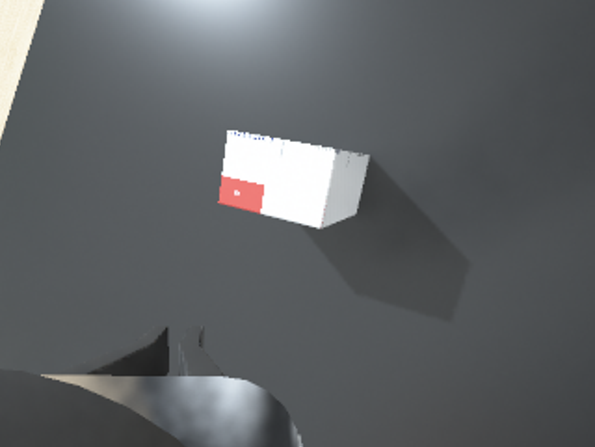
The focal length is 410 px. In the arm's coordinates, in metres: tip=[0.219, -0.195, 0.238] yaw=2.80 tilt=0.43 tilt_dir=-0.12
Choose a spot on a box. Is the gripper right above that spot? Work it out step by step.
Box: at (290, 179)
Spot straight below the gripper: (322, 258)
Gap right in the picture ≈ 0.006 m, after correcting for the viewing angle (in raw pixels, the point is left of the landing spot)
Gap up in the picture ≈ 0.064 m
Picture right, in the arm's axes = (cos(yaw), sin(yaw)) = (cos(2.80), sin(2.80)) = (-0.942, 0.335)
Picture up, in the arm's axes = (-sin(yaw), cos(yaw)) = (-0.335, -0.942)
Move = gap right × picture right + gap up × picture up = 0.006 × (-0.942, 0.335) + 0.064 × (-0.335, -0.942) = (-0.027, -0.058) m
Target = tip + move = (0.219, -0.195) + (-0.027, -0.058) = (0.192, -0.253) m
Distance to move = √((-0.027)² + (-0.058)²) = 0.064 m
Lined up (within 0.02 m)? 0.064 ≥ 0.02, so no
